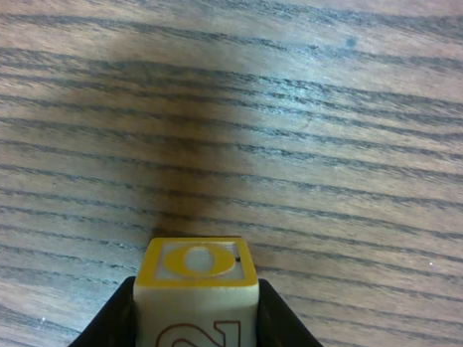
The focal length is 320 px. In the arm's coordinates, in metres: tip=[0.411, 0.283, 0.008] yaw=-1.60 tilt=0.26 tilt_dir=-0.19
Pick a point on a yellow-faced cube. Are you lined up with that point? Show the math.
Yellow-faced cube: at (195, 293)
Going straight down, the gripper lands at: (206, 296)
Error right in the picture ≈ -0.003 m
Error up in the picture ≈ 0.011 m
Picture right, in the arm's axes = (cos(yaw), sin(yaw)) = (cos(-1.60), sin(-1.60)) = (-0.029, -1.000)
Picture up, in the arm's axes = (-sin(yaw), cos(yaw)) = (1.000, -0.029)
Move = error right × picture right + error up × picture up = -0.003 × (-0.029, -1.000) + 0.011 × (1.000, -0.029) = (0.011, 0.003) m
Target = tip + move = (0.411, 0.283) + (0.011, 0.003) = (0.422, 0.286) m
Length of the move = √(0.011² + 0.003²) = 0.011 m
Lined up (within 0.02 m)? 0.011 < 0.02, so yes
